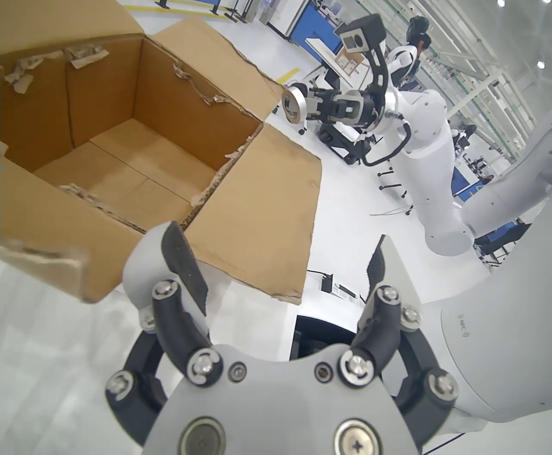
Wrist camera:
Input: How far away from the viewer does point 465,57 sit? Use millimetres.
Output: Roughly 5194 millimetres
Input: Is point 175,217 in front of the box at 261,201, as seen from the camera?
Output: No
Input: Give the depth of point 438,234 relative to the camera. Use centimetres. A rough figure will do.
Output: Roughly 49 centimetres
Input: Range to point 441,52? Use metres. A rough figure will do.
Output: Roughly 5.39 metres
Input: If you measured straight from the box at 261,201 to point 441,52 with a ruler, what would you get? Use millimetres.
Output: Roughly 8569 millimetres
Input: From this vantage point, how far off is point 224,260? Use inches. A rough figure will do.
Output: Roughly 7 inches
